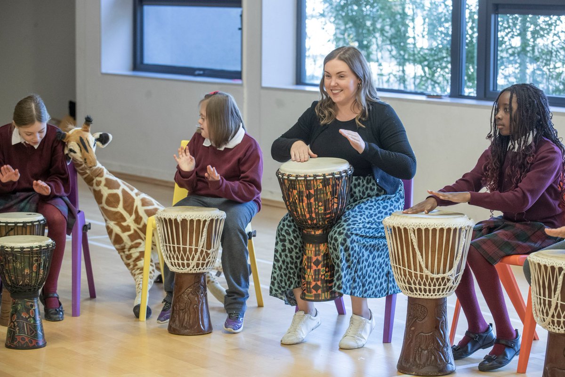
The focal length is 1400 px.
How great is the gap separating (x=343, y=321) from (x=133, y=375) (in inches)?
57.8

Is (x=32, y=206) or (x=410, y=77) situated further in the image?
(x=410, y=77)

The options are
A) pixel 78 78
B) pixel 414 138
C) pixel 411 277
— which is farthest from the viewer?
pixel 78 78

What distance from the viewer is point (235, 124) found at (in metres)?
6.36

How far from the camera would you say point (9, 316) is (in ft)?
19.9

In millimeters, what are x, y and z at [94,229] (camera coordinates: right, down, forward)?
(-1326, 290, 9903)

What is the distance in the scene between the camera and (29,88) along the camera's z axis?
55.7 feet

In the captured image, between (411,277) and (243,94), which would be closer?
(411,277)

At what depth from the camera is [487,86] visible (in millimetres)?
9775

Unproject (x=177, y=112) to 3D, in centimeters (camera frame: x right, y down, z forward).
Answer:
(-96, -69, 1283)

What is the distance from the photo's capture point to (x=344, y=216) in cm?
562

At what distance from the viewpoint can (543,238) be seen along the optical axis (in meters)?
5.27

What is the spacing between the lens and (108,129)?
14254 millimetres

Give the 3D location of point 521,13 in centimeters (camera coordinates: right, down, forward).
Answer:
(161, -118, 948)

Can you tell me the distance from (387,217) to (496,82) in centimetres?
481

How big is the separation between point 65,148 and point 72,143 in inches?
1.6

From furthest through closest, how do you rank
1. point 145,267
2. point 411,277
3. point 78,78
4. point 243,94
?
point 78,78 > point 243,94 > point 145,267 > point 411,277

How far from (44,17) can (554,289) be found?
1265 cm

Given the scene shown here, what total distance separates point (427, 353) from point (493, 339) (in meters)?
0.51

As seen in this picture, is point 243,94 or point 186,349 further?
point 243,94

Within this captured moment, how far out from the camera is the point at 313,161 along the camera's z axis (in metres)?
5.67

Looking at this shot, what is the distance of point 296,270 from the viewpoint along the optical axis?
5779mm

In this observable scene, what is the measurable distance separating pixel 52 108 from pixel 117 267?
8807 millimetres
